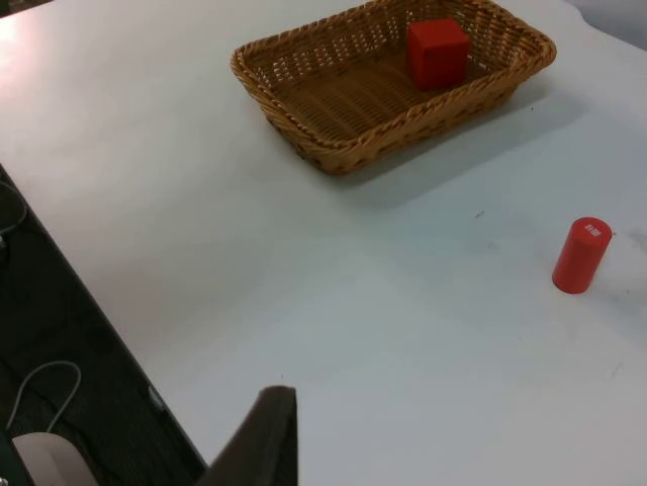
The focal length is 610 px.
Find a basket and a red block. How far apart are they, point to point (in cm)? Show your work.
Basket: pixel (329, 81), depth ≈ 67.3 cm
Red block: pixel (437, 43), depth ≈ 61.7 cm
Difference across the image ≈ 10.9 cm
Depth difference = 67.3 − 61.7 = 5.6 cm
Distance = √(difference across the image² + depth difference²) = √(10.9² + 5.6²) = 12.3 cm
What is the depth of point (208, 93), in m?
0.694
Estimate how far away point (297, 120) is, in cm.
55.4
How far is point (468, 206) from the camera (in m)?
0.563
